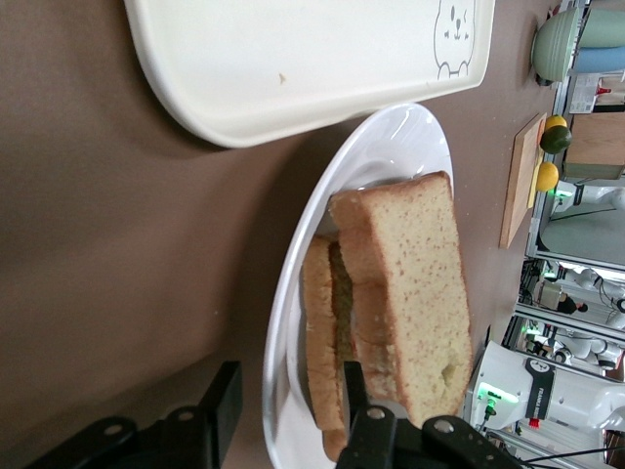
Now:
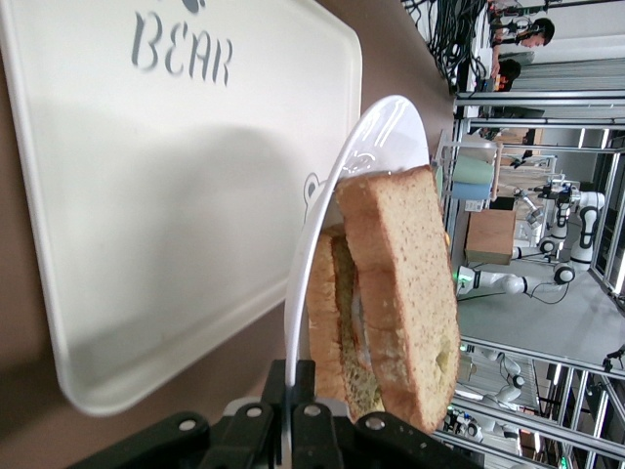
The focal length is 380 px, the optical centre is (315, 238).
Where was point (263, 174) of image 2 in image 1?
out of view
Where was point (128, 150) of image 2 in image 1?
out of view
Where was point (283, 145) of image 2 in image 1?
out of view
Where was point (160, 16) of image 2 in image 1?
out of view
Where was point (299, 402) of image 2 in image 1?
on the gripper
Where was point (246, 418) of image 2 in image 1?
on the gripper
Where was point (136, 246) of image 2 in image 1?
out of view
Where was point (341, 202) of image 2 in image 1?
moved
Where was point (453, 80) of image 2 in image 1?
out of view
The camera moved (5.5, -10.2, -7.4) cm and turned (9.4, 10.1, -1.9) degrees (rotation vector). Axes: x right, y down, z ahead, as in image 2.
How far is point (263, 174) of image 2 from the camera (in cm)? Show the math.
In image 1: out of view, so can't triangulate
Depth by eye ≈ 31.4 cm
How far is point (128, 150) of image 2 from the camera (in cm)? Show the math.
In image 1: out of view, so can't triangulate
Depth by eye ≈ 20.0 cm
